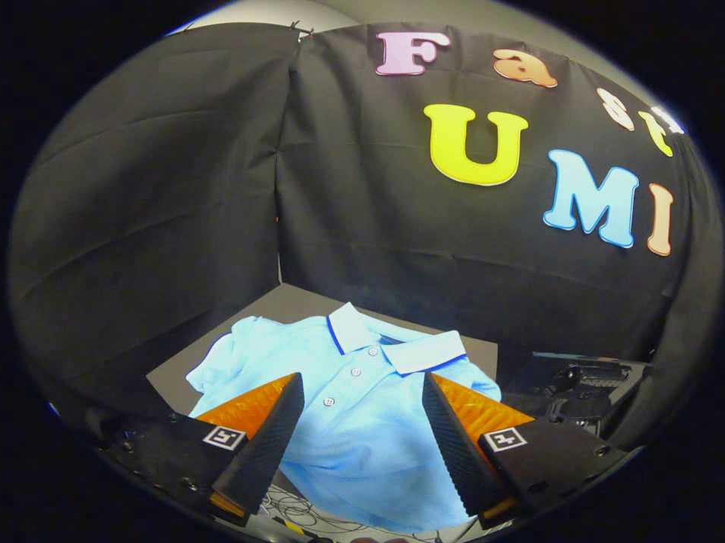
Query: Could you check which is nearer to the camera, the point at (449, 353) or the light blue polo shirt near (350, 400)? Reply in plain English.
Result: Of the point at (449, 353) and the light blue polo shirt near (350, 400), the lower depth value goes to the light blue polo shirt near (350, 400).
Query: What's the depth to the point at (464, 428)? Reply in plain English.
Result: The range from the camera to the point at (464, 428) is 7.4 cm.
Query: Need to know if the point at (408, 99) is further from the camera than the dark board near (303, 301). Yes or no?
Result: yes
